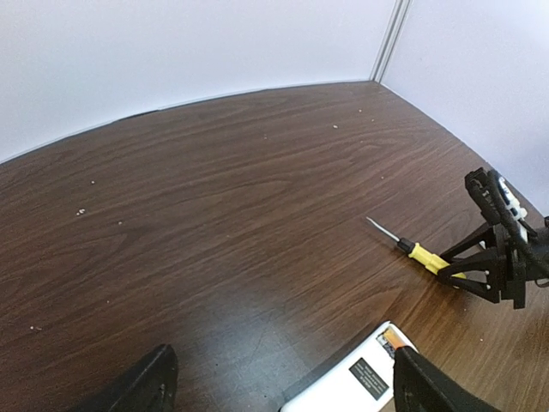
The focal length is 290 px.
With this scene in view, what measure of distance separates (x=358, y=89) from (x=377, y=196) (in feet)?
1.284

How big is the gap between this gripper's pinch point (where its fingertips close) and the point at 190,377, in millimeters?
146

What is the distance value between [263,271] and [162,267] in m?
0.097

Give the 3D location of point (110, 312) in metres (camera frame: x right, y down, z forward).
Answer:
(-0.150, 0.086, 0.213)

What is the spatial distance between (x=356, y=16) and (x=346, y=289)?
0.641m

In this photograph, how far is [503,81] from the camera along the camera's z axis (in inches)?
19.09

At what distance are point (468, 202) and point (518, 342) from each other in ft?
0.809

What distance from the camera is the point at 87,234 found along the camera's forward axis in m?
0.258

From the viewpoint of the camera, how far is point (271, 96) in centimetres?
52.7

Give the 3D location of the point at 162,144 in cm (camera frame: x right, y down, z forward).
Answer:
(-16.8, -9.8, 37.4)

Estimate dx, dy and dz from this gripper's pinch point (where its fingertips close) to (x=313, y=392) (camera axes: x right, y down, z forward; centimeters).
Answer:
(2.3, 8.1, 9.6)

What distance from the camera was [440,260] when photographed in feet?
0.984

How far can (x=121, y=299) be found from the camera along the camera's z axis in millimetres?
224

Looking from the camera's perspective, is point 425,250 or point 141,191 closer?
point 141,191

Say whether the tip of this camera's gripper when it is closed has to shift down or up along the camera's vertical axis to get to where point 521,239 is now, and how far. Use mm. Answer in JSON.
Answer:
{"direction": "up", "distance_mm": 29}

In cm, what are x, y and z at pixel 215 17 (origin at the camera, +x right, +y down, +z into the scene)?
(-11.3, -33.6, 40.7)

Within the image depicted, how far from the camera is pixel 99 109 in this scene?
0.390 m

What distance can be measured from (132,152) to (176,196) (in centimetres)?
11.3

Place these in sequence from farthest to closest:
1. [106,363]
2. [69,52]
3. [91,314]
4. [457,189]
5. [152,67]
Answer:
[457,189]
[152,67]
[69,52]
[91,314]
[106,363]

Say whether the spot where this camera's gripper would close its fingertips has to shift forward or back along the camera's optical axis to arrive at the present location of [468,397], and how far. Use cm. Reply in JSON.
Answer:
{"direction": "back", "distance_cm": 3.8}

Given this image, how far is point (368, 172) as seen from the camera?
0.412 m

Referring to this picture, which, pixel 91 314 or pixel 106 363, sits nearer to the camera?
pixel 106 363

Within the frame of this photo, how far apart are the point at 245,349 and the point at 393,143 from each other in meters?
0.432

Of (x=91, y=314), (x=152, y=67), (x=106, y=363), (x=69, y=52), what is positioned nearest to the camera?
(x=106, y=363)

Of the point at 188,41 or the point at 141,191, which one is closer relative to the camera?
the point at 141,191

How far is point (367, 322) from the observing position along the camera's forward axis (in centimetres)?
25.5

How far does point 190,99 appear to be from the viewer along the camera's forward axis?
485 millimetres
